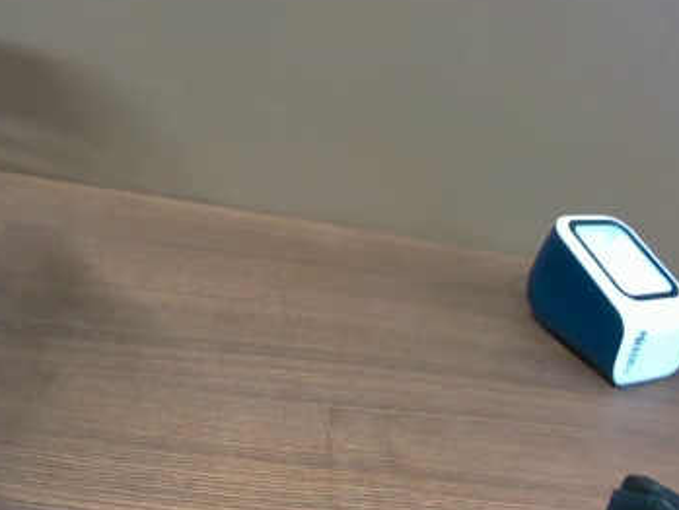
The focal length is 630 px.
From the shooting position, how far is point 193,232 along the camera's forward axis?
1.776 ft

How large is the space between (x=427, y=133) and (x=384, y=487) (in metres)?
0.369

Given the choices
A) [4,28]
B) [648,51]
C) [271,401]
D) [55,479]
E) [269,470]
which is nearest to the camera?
[55,479]

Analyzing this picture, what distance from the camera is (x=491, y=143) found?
0.619m

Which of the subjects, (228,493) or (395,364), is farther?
(395,364)

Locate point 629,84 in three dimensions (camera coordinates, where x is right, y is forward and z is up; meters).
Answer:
(0.263, 0.607, 0.155)

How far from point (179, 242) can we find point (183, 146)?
0.115 metres

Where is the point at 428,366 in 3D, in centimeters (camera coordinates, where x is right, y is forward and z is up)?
(6.2, 44.6, -7.9)

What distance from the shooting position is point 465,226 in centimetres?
65.9

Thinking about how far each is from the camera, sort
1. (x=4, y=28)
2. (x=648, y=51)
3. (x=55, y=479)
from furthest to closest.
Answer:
1. (x=648, y=51)
2. (x=4, y=28)
3. (x=55, y=479)

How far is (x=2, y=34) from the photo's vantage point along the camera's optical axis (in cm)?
52.7

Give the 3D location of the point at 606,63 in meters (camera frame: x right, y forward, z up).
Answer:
(0.237, 0.595, 0.171)

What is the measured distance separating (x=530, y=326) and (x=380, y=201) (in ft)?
0.625

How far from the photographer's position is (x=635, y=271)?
1.646 feet

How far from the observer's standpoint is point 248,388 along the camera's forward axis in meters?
0.375

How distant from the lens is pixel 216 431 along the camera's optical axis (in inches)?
13.24

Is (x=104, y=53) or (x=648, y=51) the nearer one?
(x=104, y=53)

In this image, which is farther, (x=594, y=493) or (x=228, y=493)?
(x=594, y=493)

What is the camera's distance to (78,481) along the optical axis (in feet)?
0.926

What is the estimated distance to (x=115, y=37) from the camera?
0.539 metres

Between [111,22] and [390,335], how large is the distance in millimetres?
352

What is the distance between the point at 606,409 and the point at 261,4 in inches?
16.38

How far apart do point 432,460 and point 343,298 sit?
17.3cm
